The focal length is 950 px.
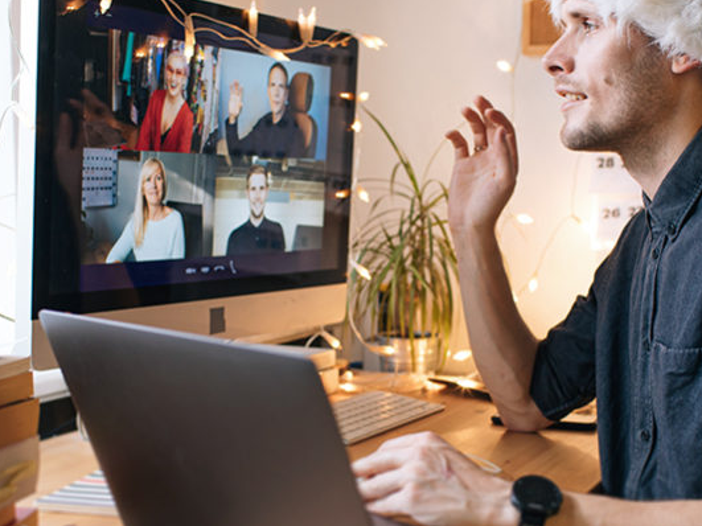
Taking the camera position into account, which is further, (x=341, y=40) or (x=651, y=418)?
(x=341, y=40)

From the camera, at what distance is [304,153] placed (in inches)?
60.2

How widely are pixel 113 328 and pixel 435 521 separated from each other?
14.3 inches

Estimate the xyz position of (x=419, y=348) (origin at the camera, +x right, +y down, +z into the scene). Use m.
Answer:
(0.13, 0.16, 1.83)

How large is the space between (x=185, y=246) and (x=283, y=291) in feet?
0.75

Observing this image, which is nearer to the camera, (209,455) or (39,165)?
(209,455)

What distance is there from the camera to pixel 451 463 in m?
0.95

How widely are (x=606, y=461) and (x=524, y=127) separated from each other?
0.88 metres

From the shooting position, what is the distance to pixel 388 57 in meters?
2.10

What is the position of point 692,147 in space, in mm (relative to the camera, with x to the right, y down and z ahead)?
(430, -146, 1193)

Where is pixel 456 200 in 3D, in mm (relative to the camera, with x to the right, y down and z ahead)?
(174, -103, 1556)

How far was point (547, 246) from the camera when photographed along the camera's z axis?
6.38 ft

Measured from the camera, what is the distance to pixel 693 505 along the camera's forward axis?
901 millimetres

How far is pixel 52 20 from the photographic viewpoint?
1131 millimetres

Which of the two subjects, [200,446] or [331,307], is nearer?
[200,446]

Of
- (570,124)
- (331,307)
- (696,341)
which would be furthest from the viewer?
(331,307)

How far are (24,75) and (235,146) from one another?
0.34 meters

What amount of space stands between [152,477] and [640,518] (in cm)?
46

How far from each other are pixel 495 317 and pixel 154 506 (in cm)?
78

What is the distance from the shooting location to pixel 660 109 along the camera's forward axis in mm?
1248

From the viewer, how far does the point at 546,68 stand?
1.35 metres

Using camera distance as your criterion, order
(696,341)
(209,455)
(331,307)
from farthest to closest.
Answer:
(331,307) → (696,341) → (209,455)

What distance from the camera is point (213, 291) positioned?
1.39 m
